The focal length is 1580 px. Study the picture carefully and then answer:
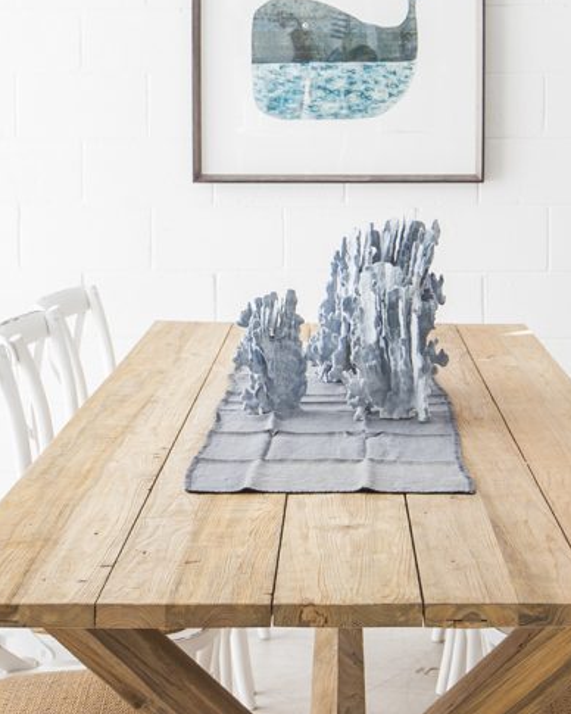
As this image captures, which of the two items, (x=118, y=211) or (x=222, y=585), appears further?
(x=118, y=211)

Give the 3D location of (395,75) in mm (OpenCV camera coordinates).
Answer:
(326, -829, 4748)

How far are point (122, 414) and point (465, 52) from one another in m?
2.33

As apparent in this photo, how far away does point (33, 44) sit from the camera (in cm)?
481

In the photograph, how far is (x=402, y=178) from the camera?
476 centimetres

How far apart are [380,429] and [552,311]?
2.35 meters

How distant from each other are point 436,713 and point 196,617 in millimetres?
338

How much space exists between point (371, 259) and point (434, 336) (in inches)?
39.5

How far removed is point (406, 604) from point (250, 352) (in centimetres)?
107

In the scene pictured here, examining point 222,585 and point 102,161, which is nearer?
point 222,585

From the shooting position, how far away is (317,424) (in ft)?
8.59

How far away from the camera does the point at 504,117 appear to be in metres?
4.76

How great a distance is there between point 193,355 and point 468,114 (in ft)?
5.36

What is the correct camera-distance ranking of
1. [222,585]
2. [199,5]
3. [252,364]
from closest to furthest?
[222,585] → [252,364] → [199,5]

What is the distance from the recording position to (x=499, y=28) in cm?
474

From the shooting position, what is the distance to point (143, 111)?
4.82 m

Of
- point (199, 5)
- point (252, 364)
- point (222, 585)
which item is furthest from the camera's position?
point (199, 5)

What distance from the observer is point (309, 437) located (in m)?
2.52

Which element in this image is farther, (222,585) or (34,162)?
(34,162)

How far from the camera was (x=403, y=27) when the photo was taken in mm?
4730

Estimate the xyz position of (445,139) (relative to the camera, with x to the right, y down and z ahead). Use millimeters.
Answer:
(476, -646, 4751)

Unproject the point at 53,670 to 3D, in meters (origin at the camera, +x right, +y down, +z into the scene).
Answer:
(-0.35, 0.47, 2.34)

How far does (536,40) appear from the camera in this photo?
4.74 meters
